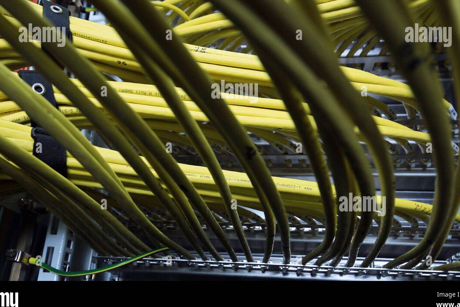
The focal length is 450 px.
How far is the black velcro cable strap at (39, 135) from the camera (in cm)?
52.9
